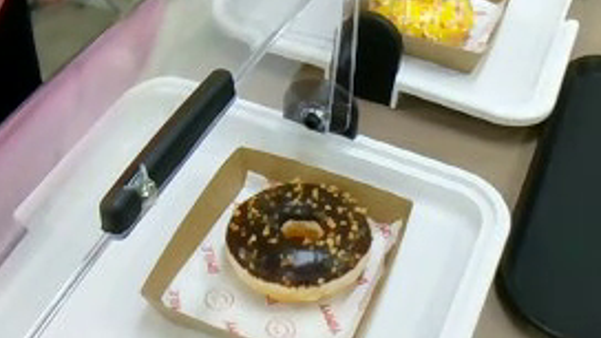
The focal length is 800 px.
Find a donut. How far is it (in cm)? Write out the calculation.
Position in the image: (299, 235)
Endpoints: (226, 241), (370, 241)
Size in pixels = 370 - 226 = 144 px
Real size ≈ 9.2 cm
Distance = focal length * real size / size in pixels = 800 * 9.2 / 144 = 51.1 cm
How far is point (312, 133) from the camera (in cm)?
58.4
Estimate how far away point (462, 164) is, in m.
0.62
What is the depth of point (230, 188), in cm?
54.4
